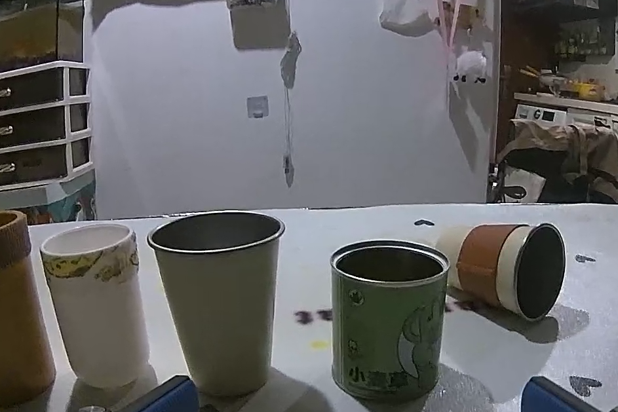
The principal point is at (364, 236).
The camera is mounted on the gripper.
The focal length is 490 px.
Prompt: What translation vector, in centimetres, points from the camera to the orange-banded cup? Axes: x right, y down, z forward.
Response: [11.7, -0.1, 36.4]

